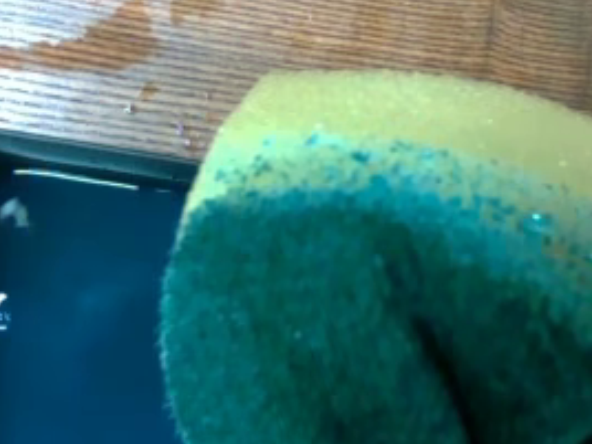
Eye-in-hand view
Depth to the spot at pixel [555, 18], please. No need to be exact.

23 centimetres

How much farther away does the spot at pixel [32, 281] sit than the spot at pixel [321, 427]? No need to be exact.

15 centimetres

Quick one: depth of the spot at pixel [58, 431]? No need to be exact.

22 centimetres

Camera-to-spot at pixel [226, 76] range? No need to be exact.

22 centimetres

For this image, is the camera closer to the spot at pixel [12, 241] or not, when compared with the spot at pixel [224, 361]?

No

